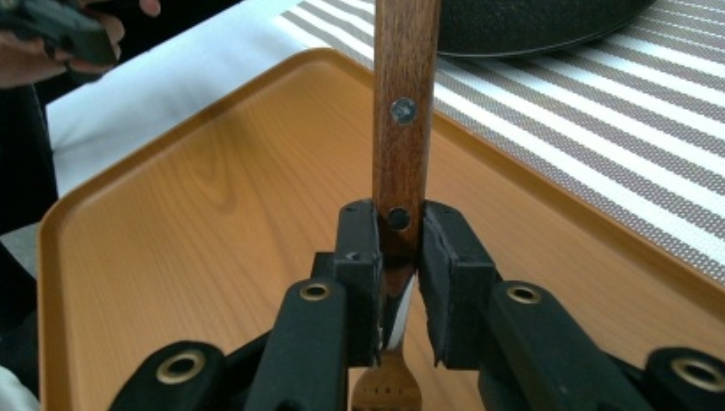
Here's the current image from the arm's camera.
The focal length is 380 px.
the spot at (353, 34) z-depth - 36.1 cm
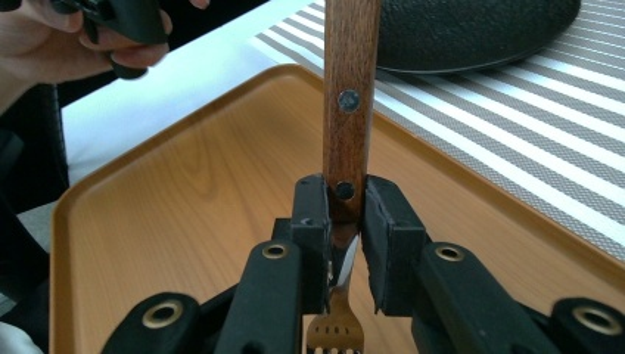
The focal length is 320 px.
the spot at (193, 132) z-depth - 32.3 cm
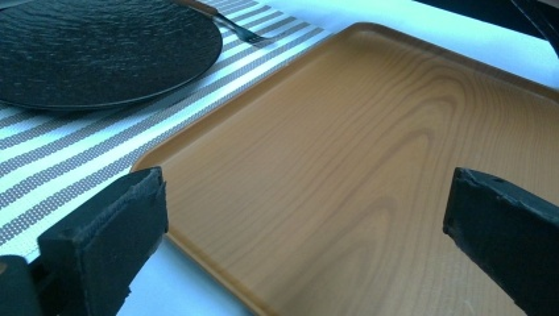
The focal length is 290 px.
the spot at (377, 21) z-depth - 42.9 cm
